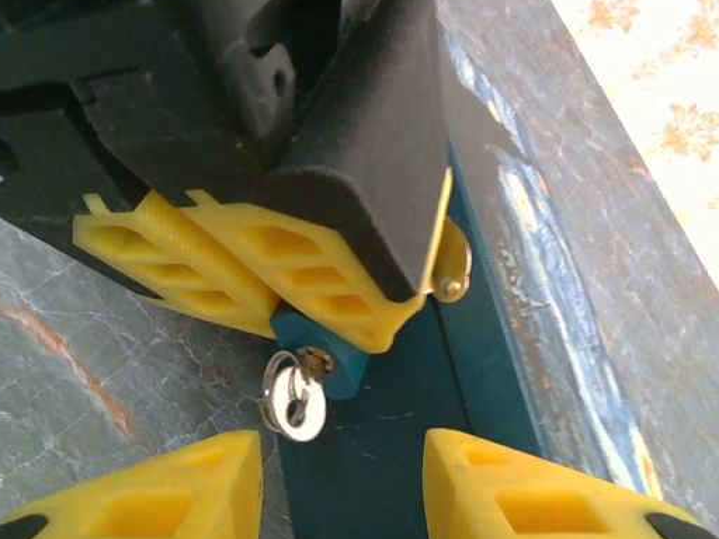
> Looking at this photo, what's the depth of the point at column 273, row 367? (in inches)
About 4.2 in.
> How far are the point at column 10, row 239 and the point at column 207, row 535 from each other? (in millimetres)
Straight line: 154 mm.
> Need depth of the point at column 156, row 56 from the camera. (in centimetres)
It's 4.8 cm away.
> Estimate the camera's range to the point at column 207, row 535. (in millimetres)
Approximately 62 mm.
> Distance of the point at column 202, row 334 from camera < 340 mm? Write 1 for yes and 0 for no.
1
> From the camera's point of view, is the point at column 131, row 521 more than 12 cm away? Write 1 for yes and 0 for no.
0
